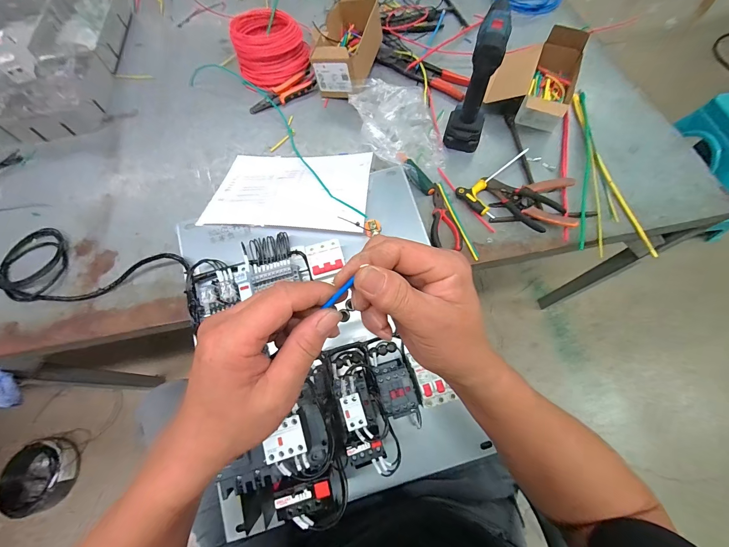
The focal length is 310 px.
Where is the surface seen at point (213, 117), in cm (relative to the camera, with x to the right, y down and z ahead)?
(-34.1, -35.3, 69.5)

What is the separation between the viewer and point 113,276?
1.806 ft

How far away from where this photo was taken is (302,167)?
61.5 cm

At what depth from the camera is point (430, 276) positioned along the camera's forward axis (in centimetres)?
21.4

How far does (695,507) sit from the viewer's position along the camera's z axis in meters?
0.922

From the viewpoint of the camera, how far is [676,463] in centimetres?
99.2

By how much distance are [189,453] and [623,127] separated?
37.36 inches

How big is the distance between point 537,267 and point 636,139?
1.857ft

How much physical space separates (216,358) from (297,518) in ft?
0.904

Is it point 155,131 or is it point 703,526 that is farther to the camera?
point 703,526

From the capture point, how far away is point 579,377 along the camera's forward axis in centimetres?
105.4

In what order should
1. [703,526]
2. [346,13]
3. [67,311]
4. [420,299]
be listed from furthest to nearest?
[703,526]
[346,13]
[67,311]
[420,299]

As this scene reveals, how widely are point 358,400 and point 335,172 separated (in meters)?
0.418

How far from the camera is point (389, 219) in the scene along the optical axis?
0.577 m

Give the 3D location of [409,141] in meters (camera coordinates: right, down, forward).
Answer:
(0.093, -0.273, 0.638)

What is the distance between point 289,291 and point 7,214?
0.792m

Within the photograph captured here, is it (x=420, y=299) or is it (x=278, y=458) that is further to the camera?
(x=278, y=458)

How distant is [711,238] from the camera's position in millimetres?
1175

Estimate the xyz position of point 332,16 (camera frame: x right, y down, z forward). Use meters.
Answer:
(-0.076, -0.618, 0.739)

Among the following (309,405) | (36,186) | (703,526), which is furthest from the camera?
(703,526)

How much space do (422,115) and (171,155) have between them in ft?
1.786

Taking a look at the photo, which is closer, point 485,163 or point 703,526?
point 485,163

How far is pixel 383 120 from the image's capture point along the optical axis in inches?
25.29
